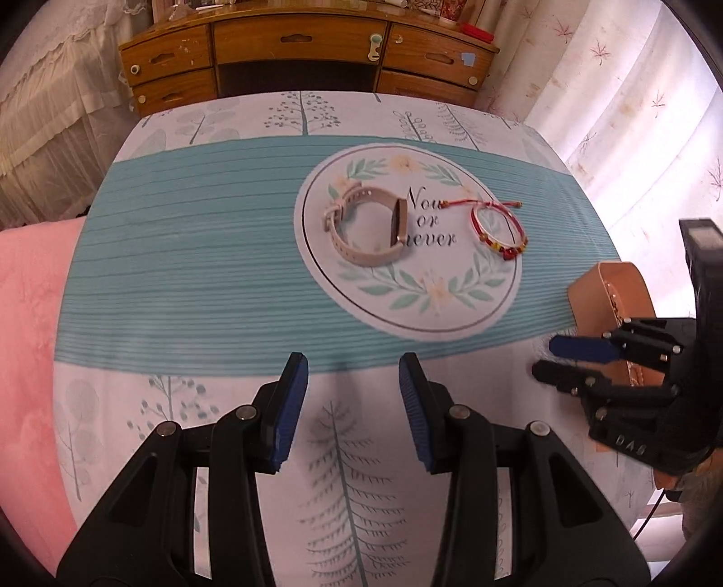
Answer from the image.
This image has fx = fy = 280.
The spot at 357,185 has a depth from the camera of 210 mm.
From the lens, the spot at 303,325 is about 173 mm away.
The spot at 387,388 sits 163 mm from the camera.
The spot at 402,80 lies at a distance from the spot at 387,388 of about 871 mm.
